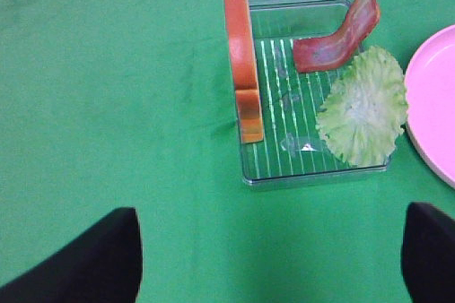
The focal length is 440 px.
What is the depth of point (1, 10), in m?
0.49
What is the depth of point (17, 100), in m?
0.45
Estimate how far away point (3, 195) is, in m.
0.41
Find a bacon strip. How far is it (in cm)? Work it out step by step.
Location: (320, 54)
Opposite edges: (296, 69), (378, 8)
Size in pixels = sqrt((378 - 296)^2 + (69 - 8)^2) = 102 px
Real size: about 10.7 cm
Distance from the camera = focal length * real size / size in pixels = 440 * 10.7 / 102 = 46.2 cm
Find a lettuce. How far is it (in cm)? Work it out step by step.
Location: (363, 115)
Opposite edges: (339, 159), (395, 59)
Size in pixels = sqrt((395 - 339)^2 + (159 - 59)^2) = 115 px
Real size: about 11.1 cm
Distance from the camera = focal length * real size / size in pixels = 440 * 11.1 / 115 = 42.5 cm
